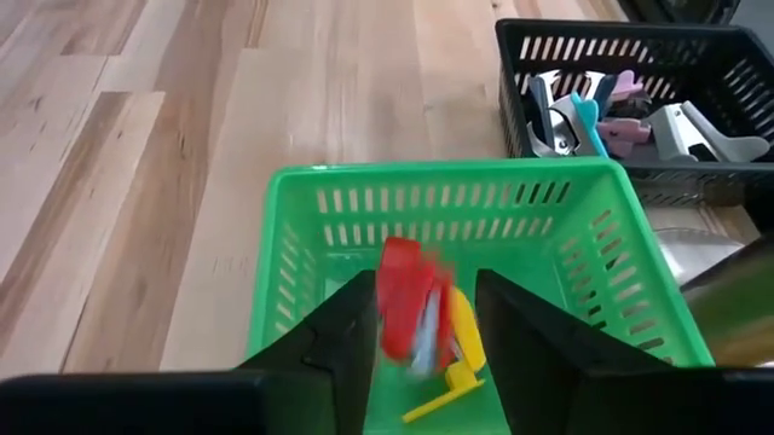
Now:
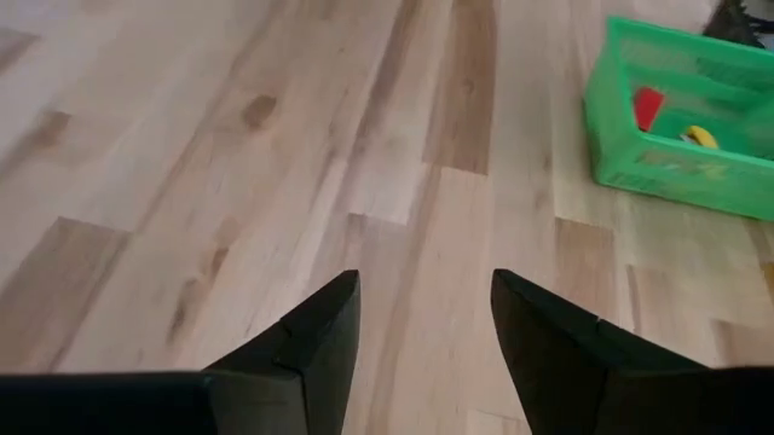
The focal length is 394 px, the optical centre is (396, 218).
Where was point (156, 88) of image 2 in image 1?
out of view
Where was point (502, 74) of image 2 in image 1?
[198, 252]
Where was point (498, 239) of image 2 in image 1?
out of view
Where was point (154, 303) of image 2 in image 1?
out of view
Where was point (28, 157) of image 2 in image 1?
out of view
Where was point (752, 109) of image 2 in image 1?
[557, 222]
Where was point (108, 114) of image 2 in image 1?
out of view
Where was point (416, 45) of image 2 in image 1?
[69, 239]
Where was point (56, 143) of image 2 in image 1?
out of view
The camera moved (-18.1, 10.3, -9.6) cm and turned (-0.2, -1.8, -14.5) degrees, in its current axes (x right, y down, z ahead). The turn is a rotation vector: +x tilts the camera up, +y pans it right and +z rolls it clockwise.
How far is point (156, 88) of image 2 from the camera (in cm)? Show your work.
Match in image 1: out of view, so can't triangulate
Depth ≈ 25.0 cm
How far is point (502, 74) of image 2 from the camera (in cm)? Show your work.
Match in image 1: (198, 252)
Lens distortion: small
Corrected for the turn = (198, 252) rotated by (0.2, 1.8, 14.5) degrees = (211, 202)
Disparity in x = 211 - 502 = -291 px
Pixels from centre = 211 - 396 = -185 px
Depth = (focal length * move right - pixels from centre * move ahead) / disparity = (394 * (-18.1) - (-185) * (-9.6)) / (-291) = (-7131.4 - 1776) / (-291) = -8907.4 / (-291) = 30.6 cm
